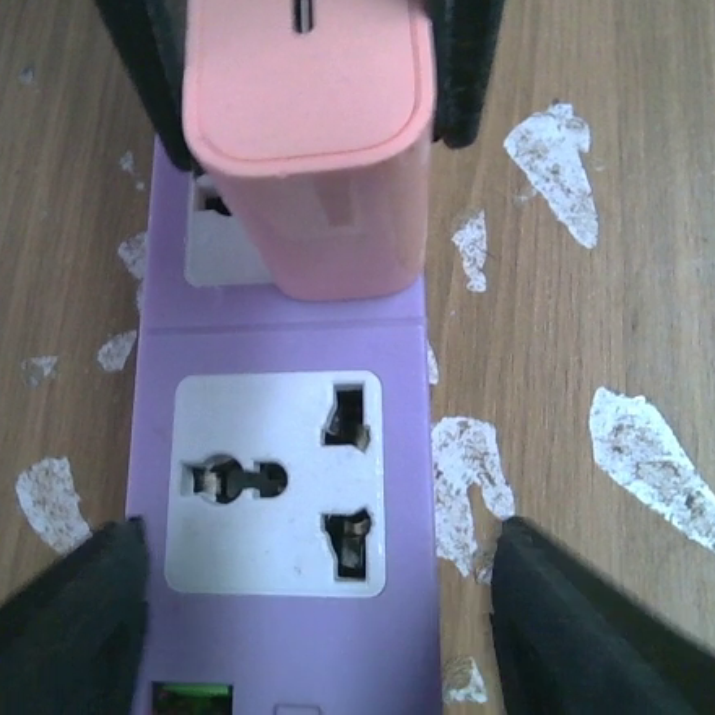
### In a depth image where larger numbers mean farther from the camera, which would have the smaller value, the pink plug at (306, 114) or the empty white socket at (277, 483)?
The pink plug.

### Trimming the picture strip by strip from its bottom, does the purple power strip at (281, 325) survive longer than the pink plug at (306, 114)?
No.

### Suppose the lens is sharp at the distance of the empty white socket at (277, 483). Is the pink plug at (306, 114) blurry from being behind the focus or in front of the focus?
In front of the focus.

